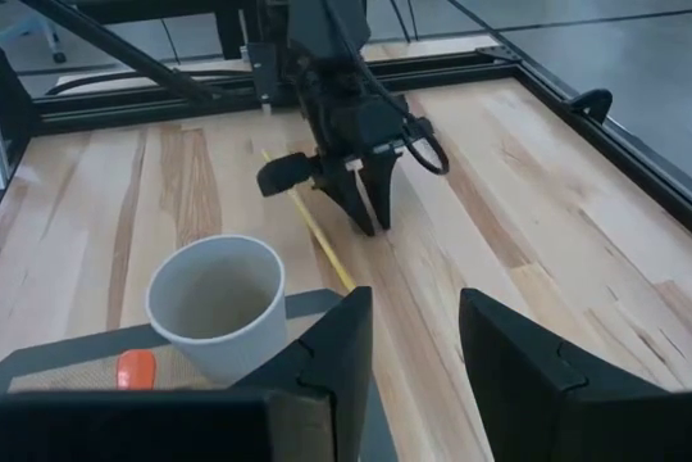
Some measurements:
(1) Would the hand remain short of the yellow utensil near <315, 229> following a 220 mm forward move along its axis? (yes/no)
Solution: yes
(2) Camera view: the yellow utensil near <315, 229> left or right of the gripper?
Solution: left
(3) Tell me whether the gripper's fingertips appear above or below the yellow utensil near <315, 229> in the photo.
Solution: below
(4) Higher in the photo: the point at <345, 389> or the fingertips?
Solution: the fingertips
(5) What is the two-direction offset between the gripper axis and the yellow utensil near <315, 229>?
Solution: 76 mm to the left, 93 mm down
